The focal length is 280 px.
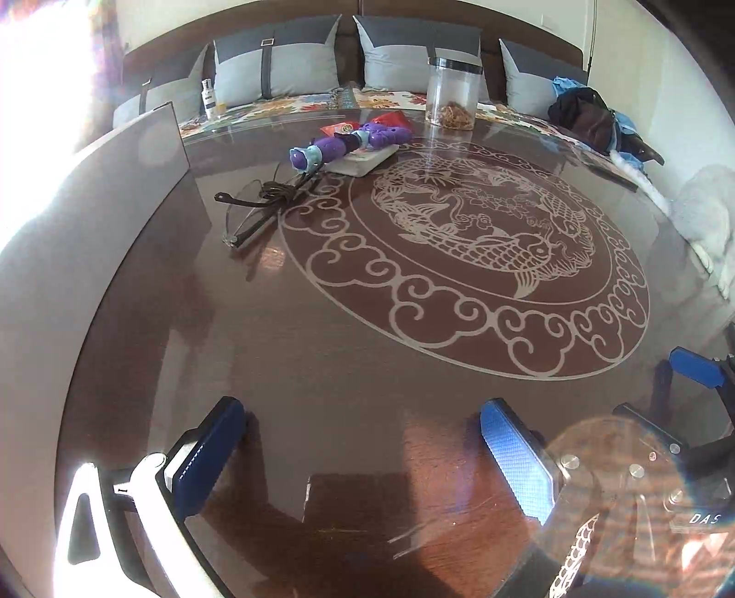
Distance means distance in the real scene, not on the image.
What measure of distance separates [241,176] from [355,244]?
171mm

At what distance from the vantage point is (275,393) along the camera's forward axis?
0.12m

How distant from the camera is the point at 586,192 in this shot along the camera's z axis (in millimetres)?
262

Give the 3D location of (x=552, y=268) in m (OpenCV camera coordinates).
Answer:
(0.139, -0.036, 0.167)

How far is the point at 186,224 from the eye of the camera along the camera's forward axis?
7.93 inches

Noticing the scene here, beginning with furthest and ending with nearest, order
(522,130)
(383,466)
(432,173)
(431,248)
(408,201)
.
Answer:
1. (522,130)
2. (432,173)
3. (408,201)
4. (431,248)
5. (383,466)

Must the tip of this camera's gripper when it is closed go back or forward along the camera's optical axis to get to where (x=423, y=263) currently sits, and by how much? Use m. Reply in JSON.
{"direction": "forward", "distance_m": 0.035}

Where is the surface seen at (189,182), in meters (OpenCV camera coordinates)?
(-0.196, -0.156, 0.255)

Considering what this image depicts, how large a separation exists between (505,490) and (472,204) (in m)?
0.21

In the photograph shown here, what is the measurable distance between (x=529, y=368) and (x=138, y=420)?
204 mm

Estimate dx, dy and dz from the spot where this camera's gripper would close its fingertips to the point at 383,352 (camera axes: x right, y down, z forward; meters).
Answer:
(0.011, -0.019, 0.001)

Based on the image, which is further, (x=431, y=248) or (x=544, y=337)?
(x=431, y=248)

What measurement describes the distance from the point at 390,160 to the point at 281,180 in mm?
112

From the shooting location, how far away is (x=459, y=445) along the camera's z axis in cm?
10.5

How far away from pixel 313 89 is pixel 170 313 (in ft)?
3.75

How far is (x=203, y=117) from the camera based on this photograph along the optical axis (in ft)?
2.60

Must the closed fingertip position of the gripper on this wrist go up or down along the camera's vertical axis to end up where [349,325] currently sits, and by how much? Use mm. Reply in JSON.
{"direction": "up", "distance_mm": 31}

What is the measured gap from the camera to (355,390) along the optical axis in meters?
0.12

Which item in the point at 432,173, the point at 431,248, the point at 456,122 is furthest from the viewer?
the point at 456,122

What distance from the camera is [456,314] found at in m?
0.14

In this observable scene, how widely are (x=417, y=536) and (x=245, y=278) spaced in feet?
0.53

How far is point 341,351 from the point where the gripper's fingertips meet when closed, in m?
0.02

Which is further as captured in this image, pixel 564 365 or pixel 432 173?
pixel 432 173

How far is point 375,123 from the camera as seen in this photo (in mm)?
238

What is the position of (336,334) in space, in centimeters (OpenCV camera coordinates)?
(-1.2, 0.8, 13.8)

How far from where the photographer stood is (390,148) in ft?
0.80
